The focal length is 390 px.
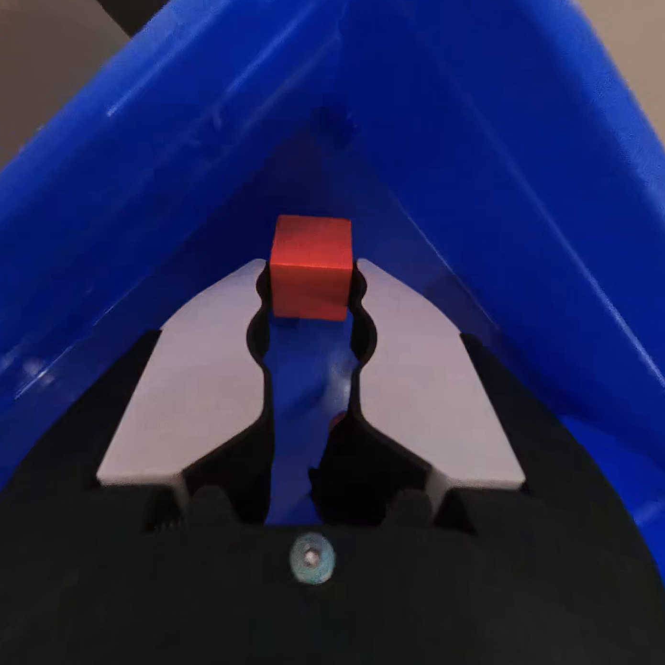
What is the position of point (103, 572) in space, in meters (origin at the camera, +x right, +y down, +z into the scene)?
(-0.029, 0.029, 0.050)

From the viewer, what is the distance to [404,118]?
10.1 centimetres

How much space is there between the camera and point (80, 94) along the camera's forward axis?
0.05 metres

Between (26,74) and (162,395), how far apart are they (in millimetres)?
137

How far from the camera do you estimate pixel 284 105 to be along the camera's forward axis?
101mm

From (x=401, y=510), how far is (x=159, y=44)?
7.5 cm

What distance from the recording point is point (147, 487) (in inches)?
2.48

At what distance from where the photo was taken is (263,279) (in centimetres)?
11.7

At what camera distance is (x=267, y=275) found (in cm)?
11.8

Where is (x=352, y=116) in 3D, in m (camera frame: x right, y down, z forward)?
(0.006, -0.074, 0.123)

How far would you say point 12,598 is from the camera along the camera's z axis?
5.1 cm

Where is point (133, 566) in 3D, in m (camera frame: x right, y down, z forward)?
(-0.025, 0.029, 0.051)

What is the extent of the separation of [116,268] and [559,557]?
12.0cm

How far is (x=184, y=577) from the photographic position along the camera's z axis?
0.165 ft

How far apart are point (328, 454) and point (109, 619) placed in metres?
0.15

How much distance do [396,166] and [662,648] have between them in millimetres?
123

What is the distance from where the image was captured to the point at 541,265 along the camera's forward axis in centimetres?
10.9
